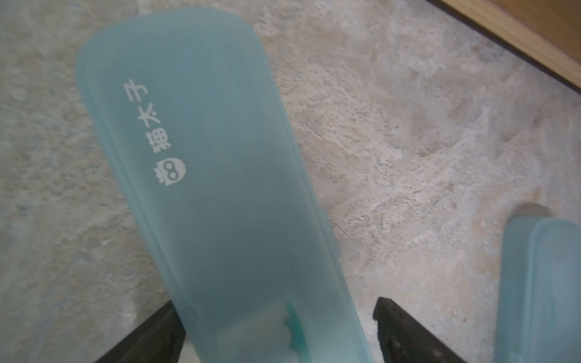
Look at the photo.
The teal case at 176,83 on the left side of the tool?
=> yes
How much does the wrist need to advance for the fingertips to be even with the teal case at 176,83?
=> 1.9 in
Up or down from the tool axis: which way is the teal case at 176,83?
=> up
